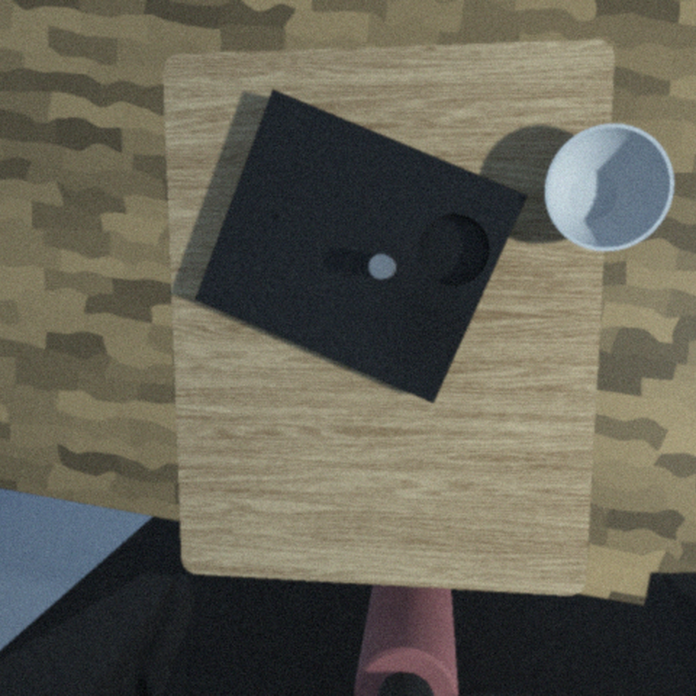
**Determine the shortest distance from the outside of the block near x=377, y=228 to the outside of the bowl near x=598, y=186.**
13 mm

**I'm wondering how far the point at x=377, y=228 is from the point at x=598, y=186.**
174 mm

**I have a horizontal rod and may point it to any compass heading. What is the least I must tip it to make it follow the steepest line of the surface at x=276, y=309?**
0°

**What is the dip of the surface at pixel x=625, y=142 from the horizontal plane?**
66°

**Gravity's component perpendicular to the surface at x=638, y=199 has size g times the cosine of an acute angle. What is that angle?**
55°

